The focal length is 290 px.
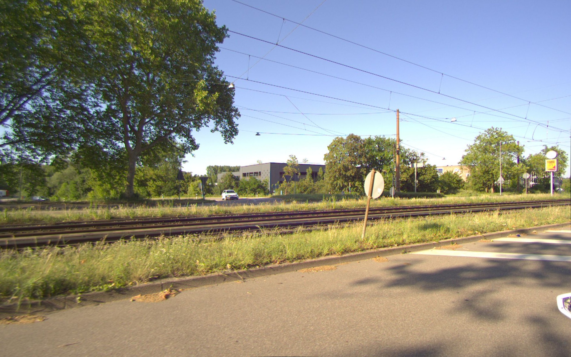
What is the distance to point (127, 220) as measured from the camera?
10.7 m

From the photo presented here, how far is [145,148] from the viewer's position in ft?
92.1

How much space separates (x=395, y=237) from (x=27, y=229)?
1035 cm

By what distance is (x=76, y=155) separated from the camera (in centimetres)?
2688

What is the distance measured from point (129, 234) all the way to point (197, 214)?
464cm

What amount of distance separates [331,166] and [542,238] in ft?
158

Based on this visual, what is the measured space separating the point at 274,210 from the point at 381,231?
24.4ft

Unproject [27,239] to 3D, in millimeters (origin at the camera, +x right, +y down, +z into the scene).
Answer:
(-6087, 1331, 6861)

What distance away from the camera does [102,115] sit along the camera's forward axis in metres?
24.1

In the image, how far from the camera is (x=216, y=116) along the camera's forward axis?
1083 inches

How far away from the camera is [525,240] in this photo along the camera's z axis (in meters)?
7.64

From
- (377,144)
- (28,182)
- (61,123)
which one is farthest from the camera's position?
(377,144)

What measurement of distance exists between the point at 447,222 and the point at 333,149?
49.3 m

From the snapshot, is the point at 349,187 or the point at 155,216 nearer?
the point at 155,216

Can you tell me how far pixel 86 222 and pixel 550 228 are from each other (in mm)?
15395

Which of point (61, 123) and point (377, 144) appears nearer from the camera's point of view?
point (61, 123)

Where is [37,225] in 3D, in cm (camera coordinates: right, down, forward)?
(-755, 130, 884)

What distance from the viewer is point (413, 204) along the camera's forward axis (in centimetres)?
1845

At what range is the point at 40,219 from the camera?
9.74 m

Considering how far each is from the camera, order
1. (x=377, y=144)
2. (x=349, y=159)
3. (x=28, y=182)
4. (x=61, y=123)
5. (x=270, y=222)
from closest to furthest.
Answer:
(x=270, y=222)
(x=61, y=123)
(x=28, y=182)
(x=349, y=159)
(x=377, y=144)

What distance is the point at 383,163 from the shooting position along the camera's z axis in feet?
190

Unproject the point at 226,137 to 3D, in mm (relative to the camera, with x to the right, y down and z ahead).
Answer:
(-6693, -4557, 32227)

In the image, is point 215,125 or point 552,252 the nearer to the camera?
point 552,252
